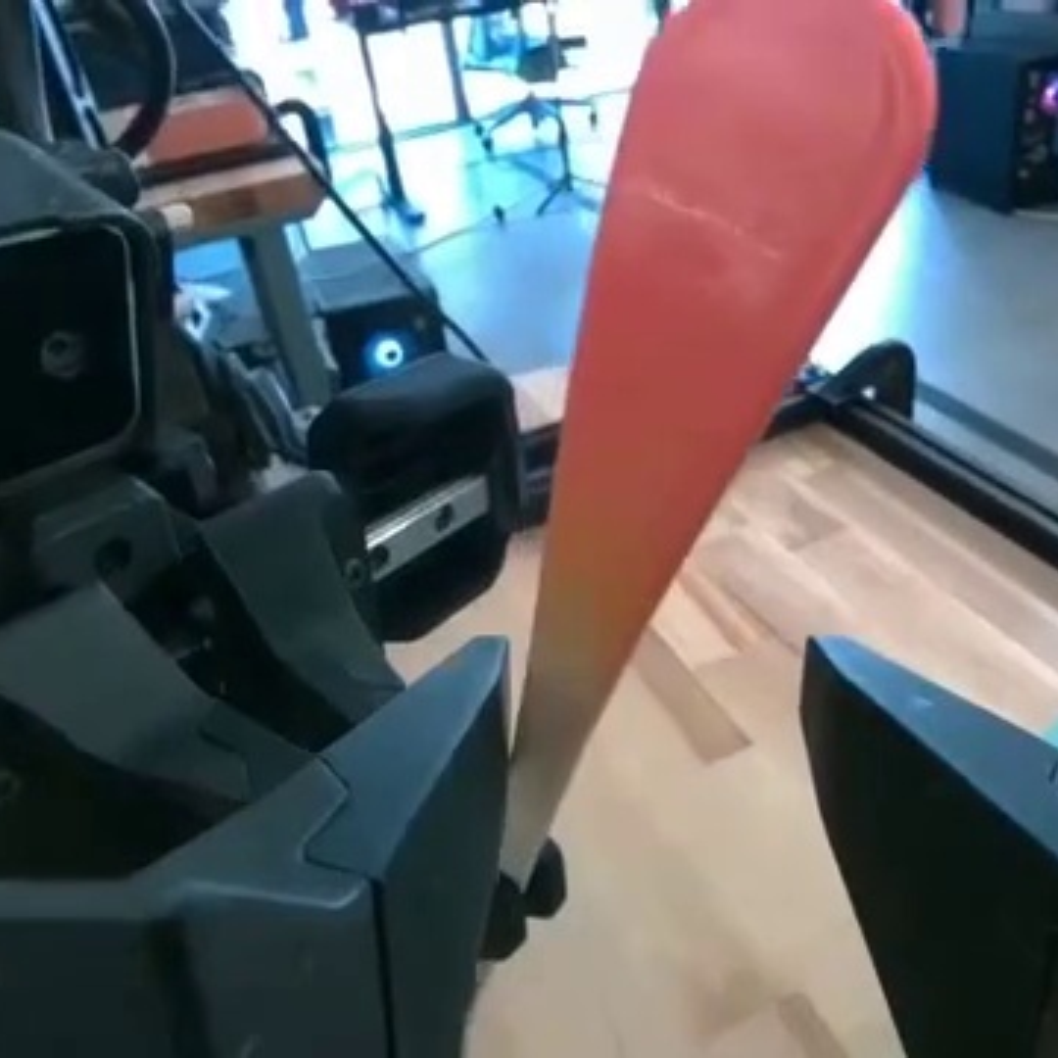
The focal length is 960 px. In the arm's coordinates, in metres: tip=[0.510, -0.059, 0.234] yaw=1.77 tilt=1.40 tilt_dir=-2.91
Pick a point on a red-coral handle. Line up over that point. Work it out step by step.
Red-coral handle: at (715, 324)
Where the gripper would land: below the image
Gap right in the image ≈ 0.007 m
Gap up in the image ≈ -0.023 m (as if seen from straight overhead; perspective puts the point's pixel above the landing spot)
Image right, in the arm's axes = (cos(yaw), sin(yaw)) = (cos(1.77), sin(1.77)) = (-0.198, 0.980)
Image up, in the arm's axes = (-sin(yaw), cos(yaw)) = (-0.980, -0.198)
Move = gap right × image right + gap up × image up = 0.007 × (-0.198, 0.980) + (-0.023) × (-0.980, -0.198) = (0.021, 0.011) m
New position = tip + move = (0.510, -0.059) + (0.021, 0.011) = (0.531, -0.048) m
Distance to move = √(0.021² + 0.011²) = 0.024 m
Lined up before the move (within 0.02 m)? 0.024 ≥ 0.02, so no
